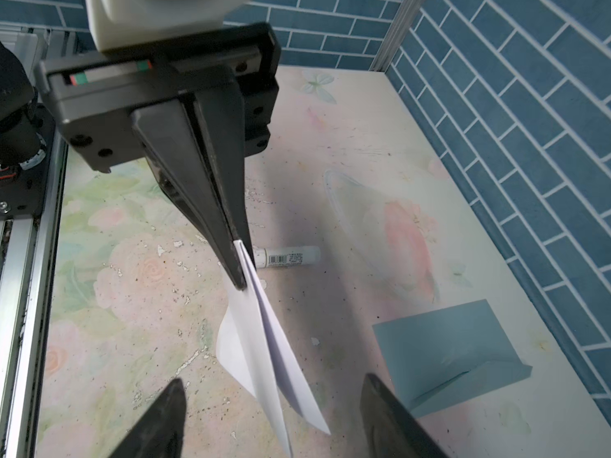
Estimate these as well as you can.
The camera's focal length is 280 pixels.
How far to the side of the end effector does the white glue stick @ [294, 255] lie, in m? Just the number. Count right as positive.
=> 0.039
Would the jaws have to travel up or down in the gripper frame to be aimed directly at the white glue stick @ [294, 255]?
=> down
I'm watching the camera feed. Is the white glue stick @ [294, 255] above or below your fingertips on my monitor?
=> above
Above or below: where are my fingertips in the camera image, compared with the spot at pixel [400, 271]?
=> below
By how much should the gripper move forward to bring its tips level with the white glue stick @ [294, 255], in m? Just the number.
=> 0.275
